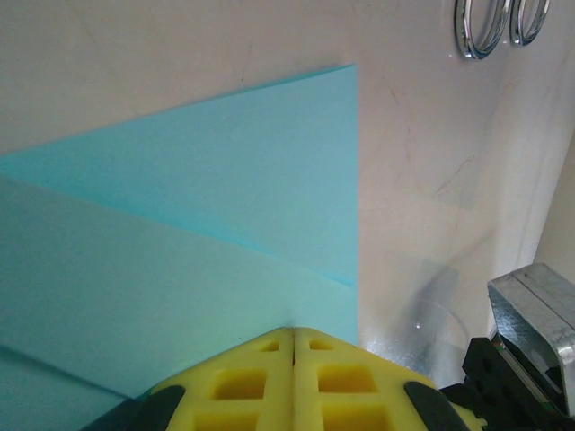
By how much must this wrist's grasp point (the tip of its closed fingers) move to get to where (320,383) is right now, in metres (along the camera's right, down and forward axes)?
(0.005, -0.001, -0.023)

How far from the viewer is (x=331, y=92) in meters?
0.081

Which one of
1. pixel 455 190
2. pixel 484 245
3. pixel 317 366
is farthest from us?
pixel 484 245

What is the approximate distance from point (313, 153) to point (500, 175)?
7.82 inches

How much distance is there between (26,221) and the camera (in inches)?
1.74

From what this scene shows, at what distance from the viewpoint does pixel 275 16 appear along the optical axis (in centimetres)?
6.4

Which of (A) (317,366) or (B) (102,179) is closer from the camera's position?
(B) (102,179)

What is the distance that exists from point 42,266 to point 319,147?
5.9cm

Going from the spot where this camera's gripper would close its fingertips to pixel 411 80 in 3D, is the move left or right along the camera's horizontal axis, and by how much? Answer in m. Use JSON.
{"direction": "right", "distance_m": 0.037}

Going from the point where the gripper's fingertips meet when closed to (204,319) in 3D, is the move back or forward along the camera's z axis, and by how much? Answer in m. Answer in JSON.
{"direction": "back", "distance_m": 0.023}

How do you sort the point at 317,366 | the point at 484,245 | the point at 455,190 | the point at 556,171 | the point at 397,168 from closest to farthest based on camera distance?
1. the point at 317,366
2. the point at 397,168
3. the point at 455,190
4. the point at 484,245
5. the point at 556,171

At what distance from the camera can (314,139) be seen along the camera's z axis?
0.081 m

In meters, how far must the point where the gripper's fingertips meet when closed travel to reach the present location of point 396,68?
0.082

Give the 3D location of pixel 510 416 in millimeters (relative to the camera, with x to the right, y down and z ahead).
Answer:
(100, 90, 157)

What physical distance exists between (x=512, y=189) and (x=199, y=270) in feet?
0.925

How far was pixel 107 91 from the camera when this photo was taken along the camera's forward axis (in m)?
0.047

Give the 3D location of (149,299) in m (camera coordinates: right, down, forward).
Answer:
(-0.024, 0.015, 0.060)

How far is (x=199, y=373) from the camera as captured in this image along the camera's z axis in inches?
2.71

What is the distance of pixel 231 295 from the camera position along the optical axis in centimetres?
7.5

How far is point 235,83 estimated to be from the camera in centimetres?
6.2

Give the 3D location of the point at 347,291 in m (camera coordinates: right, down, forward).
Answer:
(0.019, 0.024, 0.113)

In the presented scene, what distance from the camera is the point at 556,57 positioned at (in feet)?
0.867

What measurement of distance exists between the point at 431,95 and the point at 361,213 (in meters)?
0.051

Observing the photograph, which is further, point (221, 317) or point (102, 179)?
point (221, 317)

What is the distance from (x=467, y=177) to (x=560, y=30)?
0.167m

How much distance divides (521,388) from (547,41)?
214 mm

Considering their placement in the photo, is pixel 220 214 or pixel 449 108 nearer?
pixel 220 214
